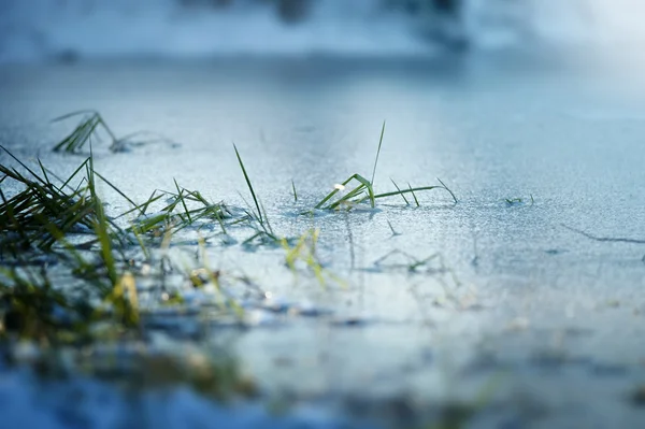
1. How far is the green grass blade at (248,184) from me, looking through this camera? Answer in metres.
1.48 m.
2. length the green grass blade at (248,184) please
Answer in metres.
0.09 m.
3. Say the depth of the grass clump at (369,189). Answer in metres.
1.58 m.
